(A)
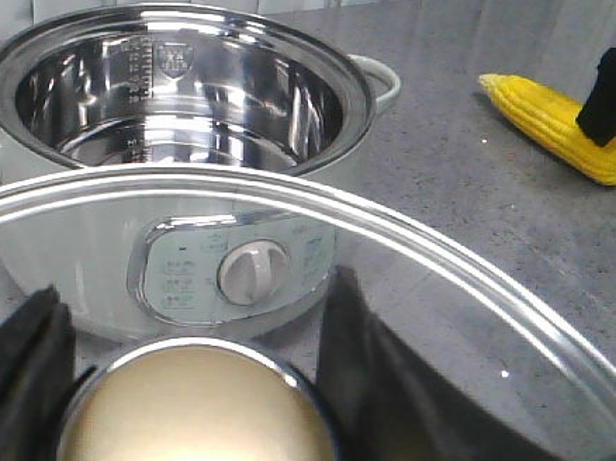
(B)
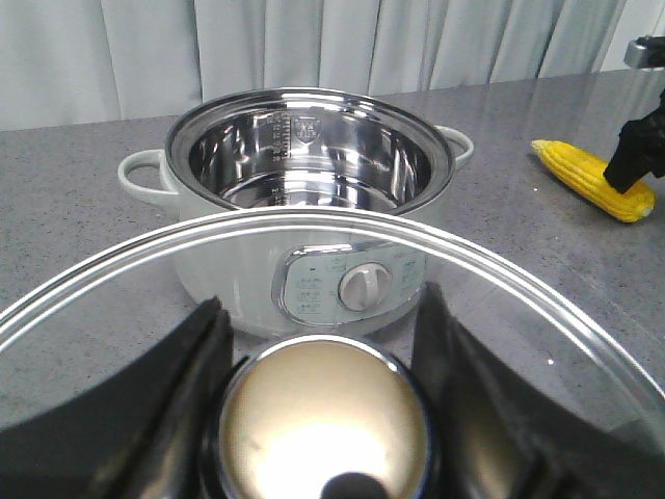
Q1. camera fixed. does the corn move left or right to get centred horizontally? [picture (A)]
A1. left

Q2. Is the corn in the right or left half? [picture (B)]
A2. right

